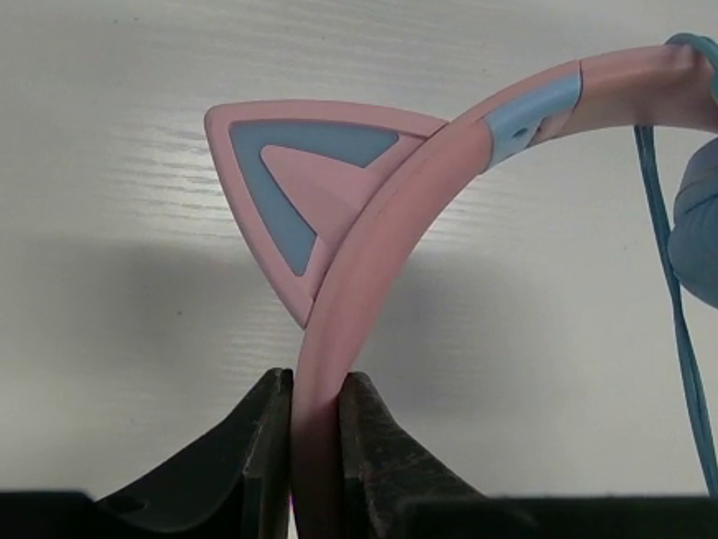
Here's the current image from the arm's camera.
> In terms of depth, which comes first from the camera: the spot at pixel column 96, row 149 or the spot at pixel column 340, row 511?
The spot at pixel column 340, row 511.
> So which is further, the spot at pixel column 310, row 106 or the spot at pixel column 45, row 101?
The spot at pixel column 45, row 101.
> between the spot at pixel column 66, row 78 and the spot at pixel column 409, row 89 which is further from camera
The spot at pixel column 409, row 89.
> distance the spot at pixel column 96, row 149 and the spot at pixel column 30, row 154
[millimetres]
20 millimetres.
